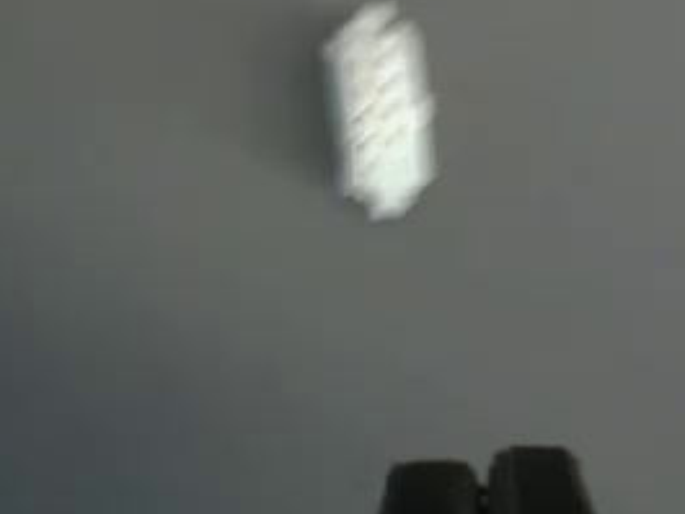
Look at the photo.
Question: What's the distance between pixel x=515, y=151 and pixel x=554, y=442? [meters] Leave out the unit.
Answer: 0.049

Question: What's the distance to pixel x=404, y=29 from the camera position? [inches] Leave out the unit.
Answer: 9.7

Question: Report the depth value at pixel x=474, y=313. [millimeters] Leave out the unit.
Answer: 257

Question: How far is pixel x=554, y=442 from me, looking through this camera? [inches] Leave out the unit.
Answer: 10.3

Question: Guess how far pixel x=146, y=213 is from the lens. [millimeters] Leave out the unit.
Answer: 249

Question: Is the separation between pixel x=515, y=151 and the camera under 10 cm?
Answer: no

